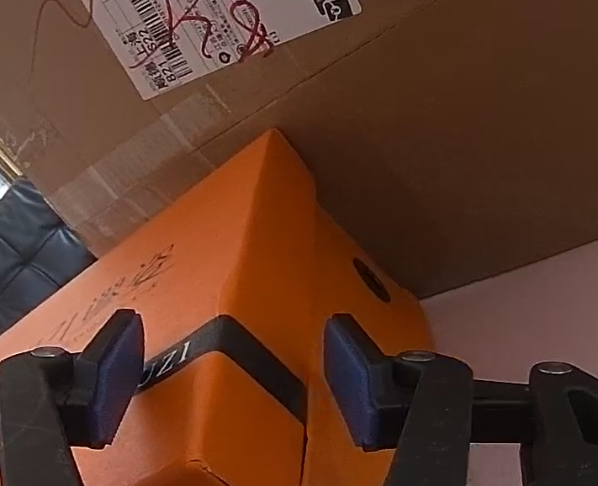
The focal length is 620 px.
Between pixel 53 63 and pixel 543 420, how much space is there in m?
0.32

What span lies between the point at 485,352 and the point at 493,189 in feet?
0.26

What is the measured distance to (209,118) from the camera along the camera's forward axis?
308 mm

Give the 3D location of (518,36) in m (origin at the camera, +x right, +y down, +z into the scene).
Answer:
(0.087, -0.078, 0.226)

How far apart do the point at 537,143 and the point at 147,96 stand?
193 millimetres

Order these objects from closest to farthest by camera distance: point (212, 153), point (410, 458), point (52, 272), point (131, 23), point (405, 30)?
point (410, 458) < point (405, 30) < point (131, 23) < point (212, 153) < point (52, 272)

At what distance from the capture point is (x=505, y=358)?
281mm

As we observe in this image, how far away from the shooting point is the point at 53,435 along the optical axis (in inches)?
2.87

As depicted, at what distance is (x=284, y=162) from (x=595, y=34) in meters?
0.14

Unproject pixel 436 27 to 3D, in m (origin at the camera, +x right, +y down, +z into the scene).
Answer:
(0.056, -0.084, 0.235)

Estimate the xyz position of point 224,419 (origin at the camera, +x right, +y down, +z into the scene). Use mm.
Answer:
(-13, 33, 113)

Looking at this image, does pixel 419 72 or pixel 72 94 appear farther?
pixel 72 94

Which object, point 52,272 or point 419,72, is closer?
point 419,72

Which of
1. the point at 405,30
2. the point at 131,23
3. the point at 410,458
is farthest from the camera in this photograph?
the point at 131,23

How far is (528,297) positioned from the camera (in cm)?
29.9

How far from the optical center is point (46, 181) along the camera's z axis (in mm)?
395

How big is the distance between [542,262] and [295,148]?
140 mm

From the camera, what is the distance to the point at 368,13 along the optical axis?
24.0 cm

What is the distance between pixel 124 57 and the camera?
302 millimetres

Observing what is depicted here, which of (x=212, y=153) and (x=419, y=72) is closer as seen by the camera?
(x=419, y=72)

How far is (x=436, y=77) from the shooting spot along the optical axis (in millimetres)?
251

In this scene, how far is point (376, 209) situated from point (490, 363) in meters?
0.10

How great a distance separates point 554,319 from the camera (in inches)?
10.82
